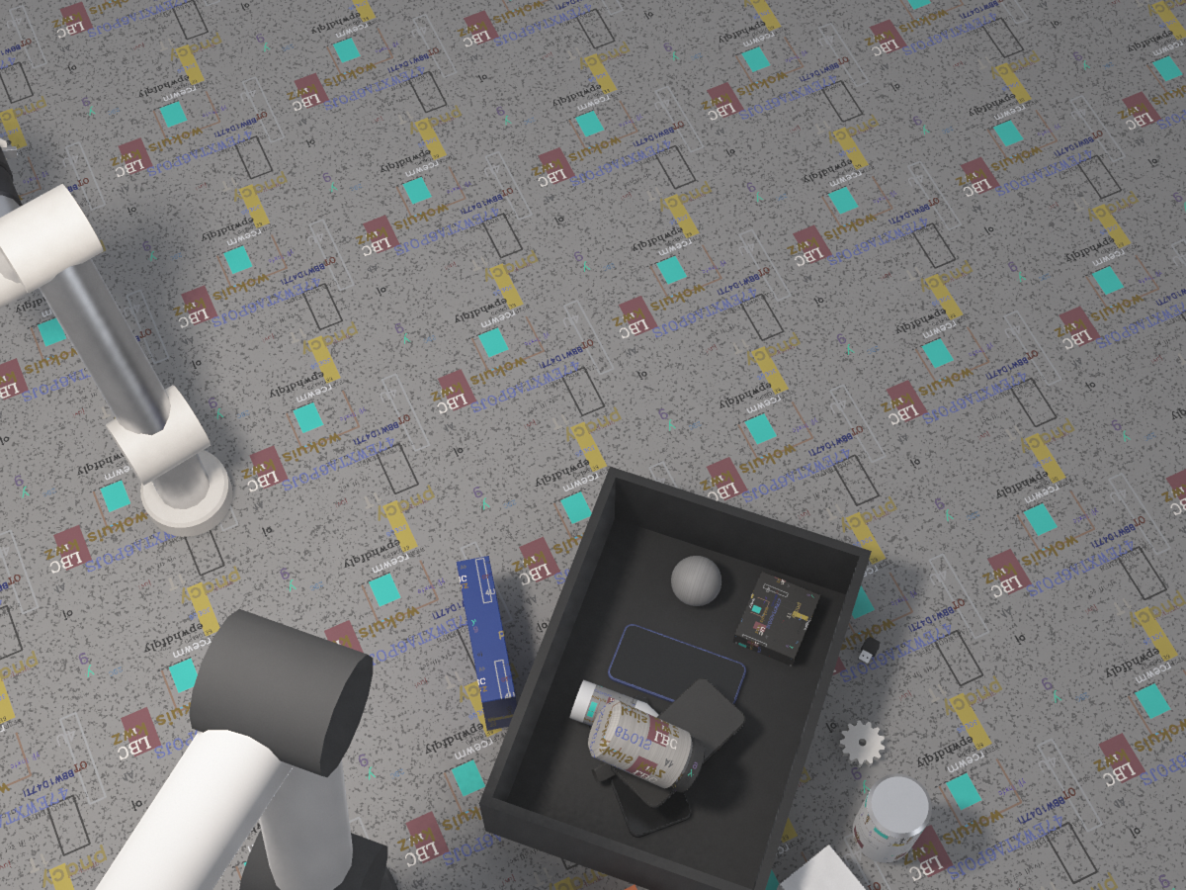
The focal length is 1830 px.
viewer distance to the box at pixel (x=777, y=618) = 2.03 m
the phone at pixel (x=670, y=666) distance from viewpoint = 2.03 m
distance between the point at (x=555, y=658) and the box at pixel (x=777, y=618) = 0.25 m
camera-to-point at (x=457, y=356) distance = 2.21 m
the point at (x=847, y=199) minus the point at (x=555, y=658) depth = 0.31 m
the point at (x=591, y=724) z-depth = 1.97 m
the plug at pixel (x=869, y=650) depth estimate = 2.04 m
the point at (x=316, y=625) camera range = 2.06 m
